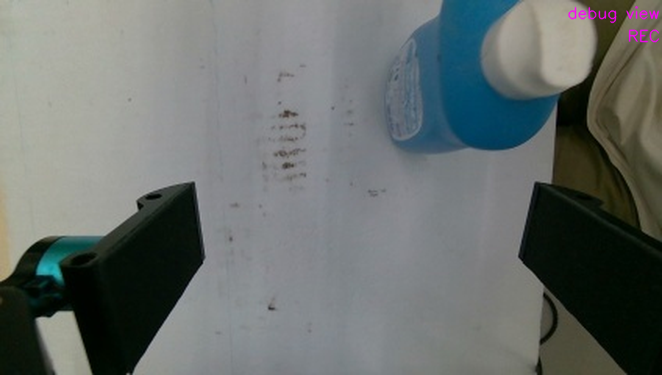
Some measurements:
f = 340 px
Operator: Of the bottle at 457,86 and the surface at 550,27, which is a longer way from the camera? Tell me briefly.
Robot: The bottle at 457,86, it's more distant.
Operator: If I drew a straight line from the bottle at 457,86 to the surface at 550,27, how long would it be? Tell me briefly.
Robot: Straight line: 4 centimetres.
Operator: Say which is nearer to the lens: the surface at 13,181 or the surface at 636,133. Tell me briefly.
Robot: The nearer one is the surface at 13,181.
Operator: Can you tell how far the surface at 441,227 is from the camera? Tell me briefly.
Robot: It's roughly 31 centimetres from the lens.
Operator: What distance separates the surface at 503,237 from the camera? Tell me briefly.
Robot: Roughly 31 centimetres.
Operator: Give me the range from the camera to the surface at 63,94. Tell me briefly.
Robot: The surface at 63,94 sits about 30 centimetres away.
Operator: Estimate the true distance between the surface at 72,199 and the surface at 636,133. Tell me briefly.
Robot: It comes to 61 centimetres.
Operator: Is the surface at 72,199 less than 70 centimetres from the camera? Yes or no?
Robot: Yes.
